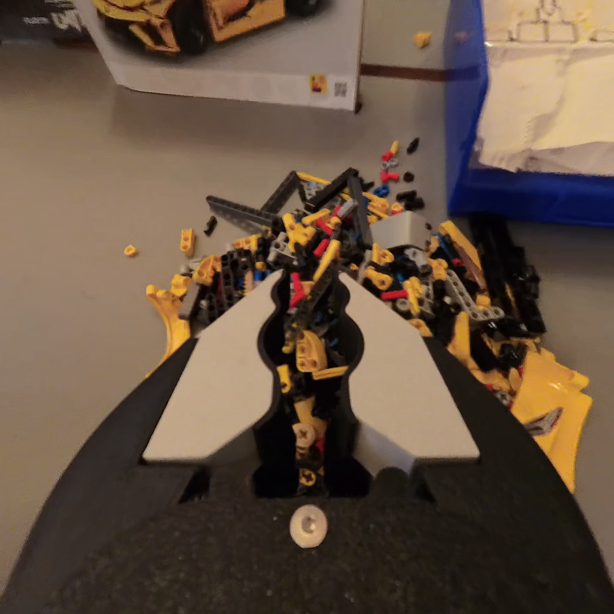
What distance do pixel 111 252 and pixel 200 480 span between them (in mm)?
254

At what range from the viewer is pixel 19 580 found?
0.048 meters

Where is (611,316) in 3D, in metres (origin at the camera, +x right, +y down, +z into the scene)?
(0.204, 0.006, 0.206)

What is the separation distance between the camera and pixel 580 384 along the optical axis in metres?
0.176

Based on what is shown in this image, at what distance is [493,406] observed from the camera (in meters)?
0.072

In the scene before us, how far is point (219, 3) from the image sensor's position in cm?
27.2

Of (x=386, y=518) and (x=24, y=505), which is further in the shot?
(x=24, y=505)

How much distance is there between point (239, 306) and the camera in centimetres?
10.9

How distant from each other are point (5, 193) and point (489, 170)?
40.6 cm

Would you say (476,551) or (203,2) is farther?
(203,2)

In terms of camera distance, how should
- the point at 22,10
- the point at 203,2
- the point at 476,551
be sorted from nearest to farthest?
the point at 476,551
the point at 203,2
the point at 22,10

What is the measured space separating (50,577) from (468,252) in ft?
0.810

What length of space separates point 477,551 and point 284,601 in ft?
0.094

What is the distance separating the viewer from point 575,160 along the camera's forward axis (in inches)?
7.76

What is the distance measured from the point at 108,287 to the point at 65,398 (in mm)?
83

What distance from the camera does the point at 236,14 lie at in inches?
10.87

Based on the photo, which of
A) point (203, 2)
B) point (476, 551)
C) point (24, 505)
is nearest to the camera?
point (476, 551)

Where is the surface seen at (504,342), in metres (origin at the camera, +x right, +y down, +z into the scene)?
(0.124, 0.022, 0.194)

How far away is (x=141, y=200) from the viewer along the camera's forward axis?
284 millimetres

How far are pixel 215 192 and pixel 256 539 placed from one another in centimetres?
28.0

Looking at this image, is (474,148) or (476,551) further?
(474,148)

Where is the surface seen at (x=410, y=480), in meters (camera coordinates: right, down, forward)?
(0.021, 0.035, 0.063)

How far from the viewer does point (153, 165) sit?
302 millimetres
